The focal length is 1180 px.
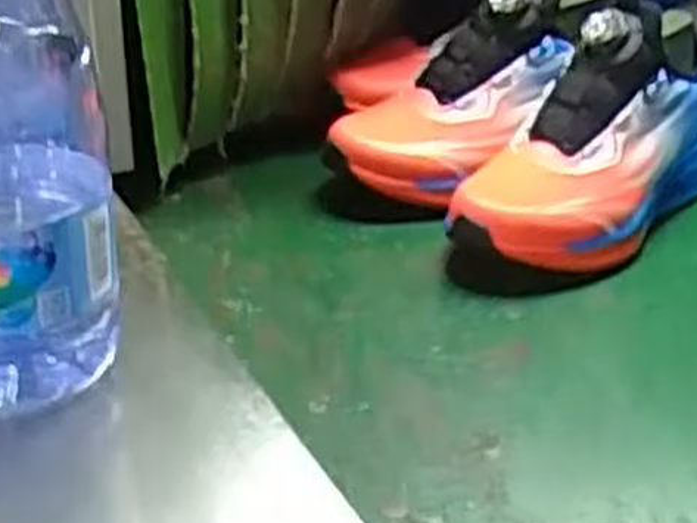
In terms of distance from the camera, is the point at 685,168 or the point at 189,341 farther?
the point at 685,168

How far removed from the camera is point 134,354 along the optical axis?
0.59m

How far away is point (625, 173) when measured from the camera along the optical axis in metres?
0.75

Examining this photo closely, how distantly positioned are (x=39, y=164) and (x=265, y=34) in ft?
1.00

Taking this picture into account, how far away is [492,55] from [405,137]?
0.10 m

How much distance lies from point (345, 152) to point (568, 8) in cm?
19.3

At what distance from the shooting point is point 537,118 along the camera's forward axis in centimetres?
77.8

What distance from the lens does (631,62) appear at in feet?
2.51

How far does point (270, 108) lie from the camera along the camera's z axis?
0.92 m

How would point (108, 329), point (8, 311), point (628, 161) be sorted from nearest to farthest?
point (8, 311) → point (108, 329) → point (628, 161)

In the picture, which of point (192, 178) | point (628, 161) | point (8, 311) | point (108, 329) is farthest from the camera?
point (192, 178)

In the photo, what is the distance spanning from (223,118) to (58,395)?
1.010 feet

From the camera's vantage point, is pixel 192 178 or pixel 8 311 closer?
pixel 8 311

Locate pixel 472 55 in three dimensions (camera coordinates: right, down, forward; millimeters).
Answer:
(87, -145, 832)

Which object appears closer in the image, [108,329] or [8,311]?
[8,311]

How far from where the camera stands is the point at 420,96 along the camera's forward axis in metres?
0.82

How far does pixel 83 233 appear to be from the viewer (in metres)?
0.54

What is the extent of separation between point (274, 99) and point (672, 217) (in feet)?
1.02

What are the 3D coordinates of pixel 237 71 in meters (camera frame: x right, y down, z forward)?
(-0.075, -0.129, 0.796)

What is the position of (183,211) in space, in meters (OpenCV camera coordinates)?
(-0.116, -0.035, 0.818)

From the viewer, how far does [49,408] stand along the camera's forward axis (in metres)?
0.55

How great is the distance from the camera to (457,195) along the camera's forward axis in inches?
29.72

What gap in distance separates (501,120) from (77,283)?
373 millimetres
